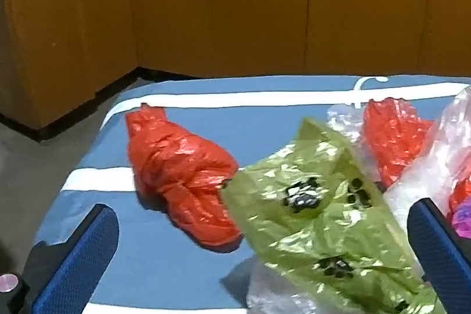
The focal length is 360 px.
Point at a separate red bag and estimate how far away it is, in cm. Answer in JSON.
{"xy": [179, 167], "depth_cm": 22.9}
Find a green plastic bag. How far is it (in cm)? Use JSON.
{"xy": [311, 217], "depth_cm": 14.8}
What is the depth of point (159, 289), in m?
0.193
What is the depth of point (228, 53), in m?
1.348
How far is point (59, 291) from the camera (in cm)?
6.7
